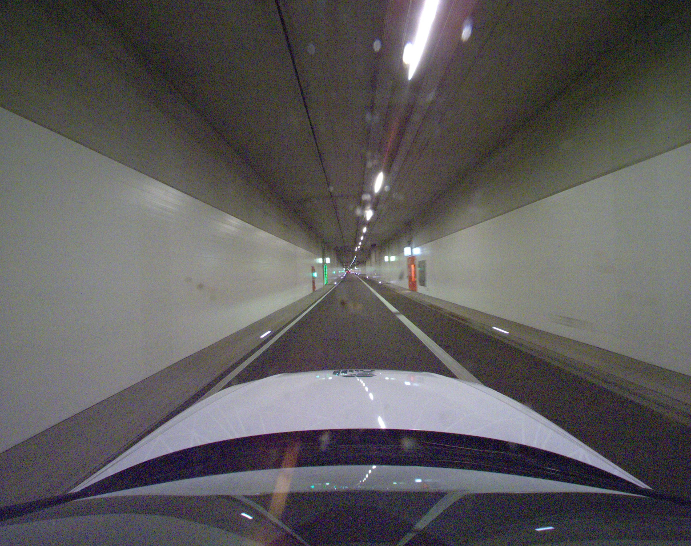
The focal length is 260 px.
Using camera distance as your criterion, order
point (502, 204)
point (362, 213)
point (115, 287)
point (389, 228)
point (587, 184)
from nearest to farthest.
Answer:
1. point (115, 287)
2. point (587, 184)
3. point (502, 204)
4. point (362, 213)
5. point (389, 228)

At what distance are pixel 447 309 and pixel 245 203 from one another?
7884 mm

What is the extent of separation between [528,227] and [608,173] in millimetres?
2098

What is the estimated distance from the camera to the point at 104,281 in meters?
3.24

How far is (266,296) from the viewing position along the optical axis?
30.1ft

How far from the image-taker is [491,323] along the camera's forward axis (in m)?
7.11

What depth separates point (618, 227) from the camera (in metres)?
4.25

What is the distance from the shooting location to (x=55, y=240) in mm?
2719

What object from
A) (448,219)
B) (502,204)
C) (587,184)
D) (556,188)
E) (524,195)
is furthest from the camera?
(448,219)

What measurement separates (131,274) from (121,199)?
1010mm

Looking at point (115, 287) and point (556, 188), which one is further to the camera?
point (556, 188)

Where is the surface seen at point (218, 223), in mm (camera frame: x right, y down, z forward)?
(-3075, -1102, 6016)

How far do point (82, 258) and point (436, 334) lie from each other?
628 centimetres

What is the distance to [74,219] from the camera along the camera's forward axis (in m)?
2.89

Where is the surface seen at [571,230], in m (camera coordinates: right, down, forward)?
(4.42, -0.81, 5.18)

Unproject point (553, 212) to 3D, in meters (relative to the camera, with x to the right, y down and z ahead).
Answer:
(4.38, -1.26, 5.59)

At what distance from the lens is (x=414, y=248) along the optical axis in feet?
59.1

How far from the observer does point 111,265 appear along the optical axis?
333 centimetres

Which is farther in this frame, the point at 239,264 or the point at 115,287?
the point at 239,264

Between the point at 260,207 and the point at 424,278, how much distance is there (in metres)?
10.6

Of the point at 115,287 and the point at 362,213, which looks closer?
the point at 115,287

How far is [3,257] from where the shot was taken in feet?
7.58

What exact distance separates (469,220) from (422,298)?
5199mm
